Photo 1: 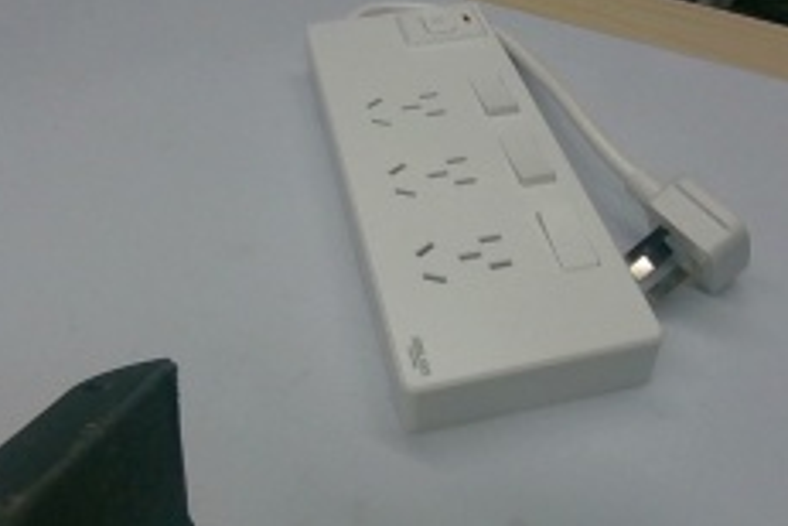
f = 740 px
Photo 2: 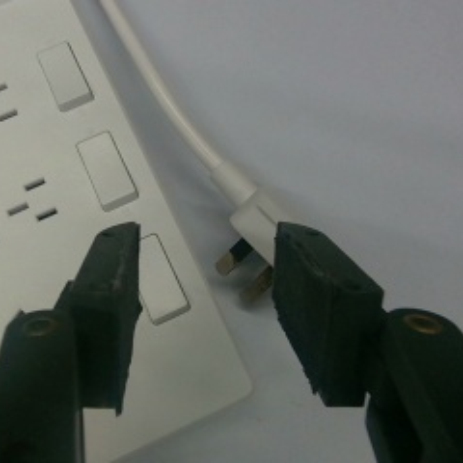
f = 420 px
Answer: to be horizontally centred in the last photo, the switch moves right.
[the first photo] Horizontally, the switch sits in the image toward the right.
